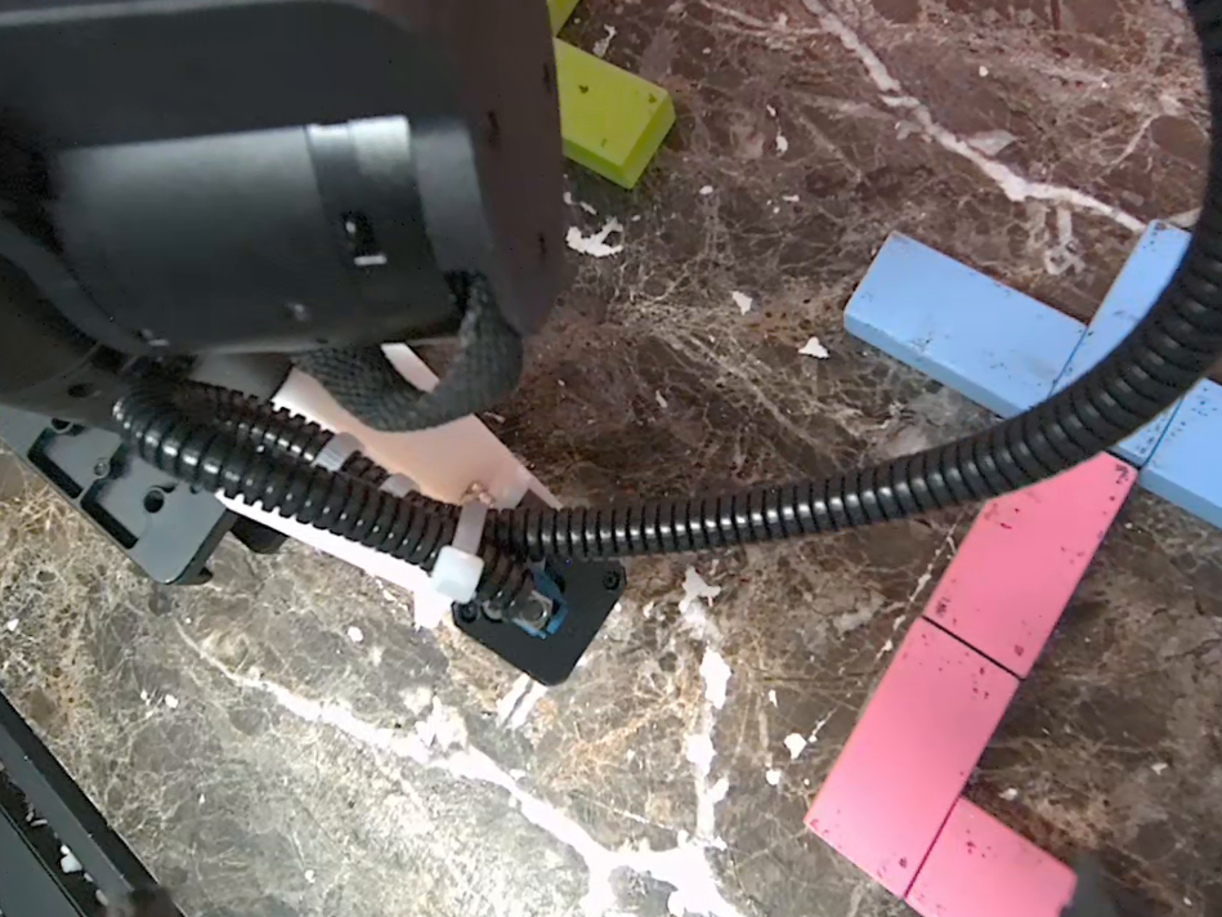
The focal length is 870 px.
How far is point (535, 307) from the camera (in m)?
0.118
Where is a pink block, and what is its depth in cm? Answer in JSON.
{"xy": [989, 890], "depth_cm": 21.5}
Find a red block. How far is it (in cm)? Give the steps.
Pixel: (938, 703)
Endpoints: (851, 861), (969, 648)
Apparent size = √((969 − 851)² + (861 − 648)²) = 244 px
True size ≈ 6.0 cm
Distance = focal length × true size / apparent size = 870 × 6.0 / 244 = 21.4 cm
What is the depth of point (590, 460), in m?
0.284
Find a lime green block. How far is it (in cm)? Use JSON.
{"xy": [620, 112], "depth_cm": 29.6}
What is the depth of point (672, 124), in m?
0.306
